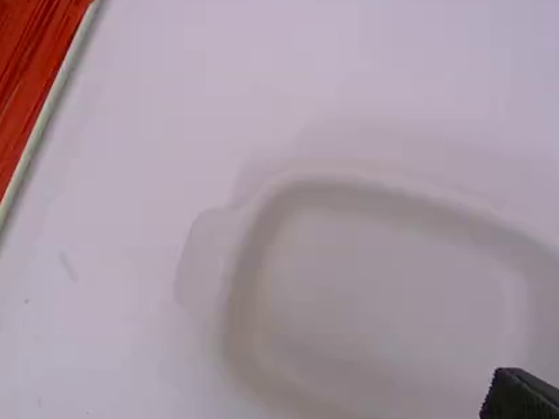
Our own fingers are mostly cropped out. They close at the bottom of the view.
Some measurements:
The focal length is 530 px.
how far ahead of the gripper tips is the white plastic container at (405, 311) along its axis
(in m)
0.184 m
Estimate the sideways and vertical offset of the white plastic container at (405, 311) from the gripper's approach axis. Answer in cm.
right: 10.1 cm and down: 11.7 cm
